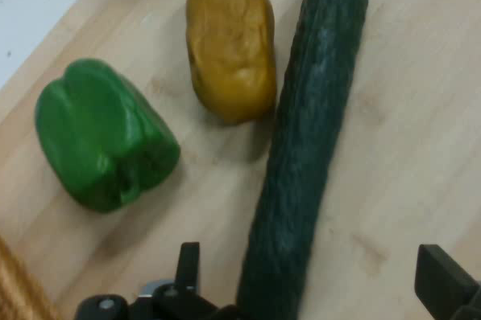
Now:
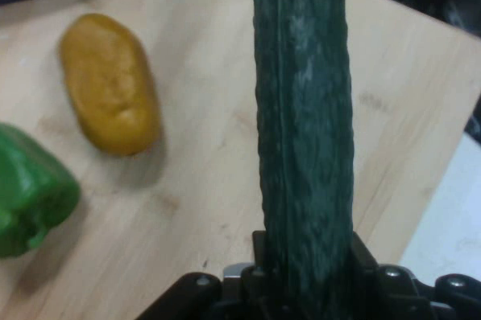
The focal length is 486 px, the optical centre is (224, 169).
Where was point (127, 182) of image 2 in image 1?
[229, 156]
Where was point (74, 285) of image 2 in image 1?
[156, 253]
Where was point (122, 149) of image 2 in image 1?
[233, 114]
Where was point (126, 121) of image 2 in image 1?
[243, 81]
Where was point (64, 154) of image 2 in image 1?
[170, 117]
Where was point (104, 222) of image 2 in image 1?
[198, 193]
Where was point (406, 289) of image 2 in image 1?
on the gripper
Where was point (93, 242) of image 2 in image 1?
[184, 212]
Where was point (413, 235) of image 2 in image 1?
out of view
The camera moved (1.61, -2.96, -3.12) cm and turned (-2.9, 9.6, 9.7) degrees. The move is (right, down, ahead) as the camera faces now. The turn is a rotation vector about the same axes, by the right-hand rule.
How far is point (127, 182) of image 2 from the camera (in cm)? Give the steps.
Match in image 1: (229, 156)
Lens distortion: small
Corrected for the turn = (229, 156) rotated by (2.9, -9.6, -9.7) degrees = (143, 137)
Shift in y = 137 - 182 = -45 px
Pixels from centre = 137 - 169 = -32 px
Depth = (focal length × move down - pixels from centre × move ahead) / shift = (486 × (-2.96) - (-32) × (-3.12)) / (-45) = (-1438.56 - 99.84) / (-45) = -1538.4 / (-45) = 34.2 cm
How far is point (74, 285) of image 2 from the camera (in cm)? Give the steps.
Match in image 1: (156, 253)
Lens distortion: small
Corrected for the turn = (156, 253) rotated by (2.9, -9.6, -9.7) degrees = (85, 248)
Shift in y = 248 - 285 = -37 px
Pixels from centre = 248 - 169 = 79 px
Depth = (focal length × move down - pixels from centre × move ahead) / shift = (486 × (-2.96) - 79 × (-3.12)) / (-37) = (-1438.56 - (-246.48)) / (-37) = -1192.08 / (-37) = 32.2 cm
